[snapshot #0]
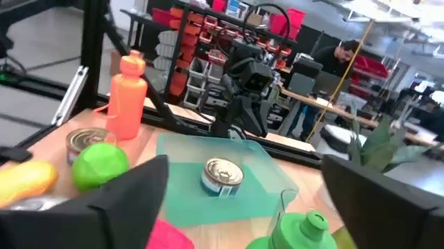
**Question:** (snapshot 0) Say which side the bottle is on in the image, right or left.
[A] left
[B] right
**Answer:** A

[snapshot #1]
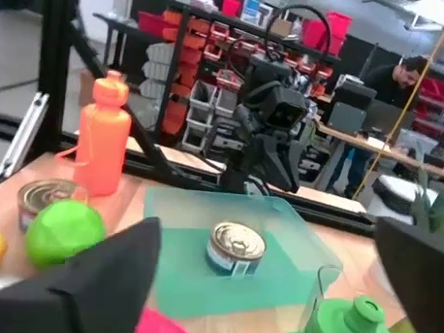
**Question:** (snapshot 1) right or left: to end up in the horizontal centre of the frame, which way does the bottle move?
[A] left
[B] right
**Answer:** B

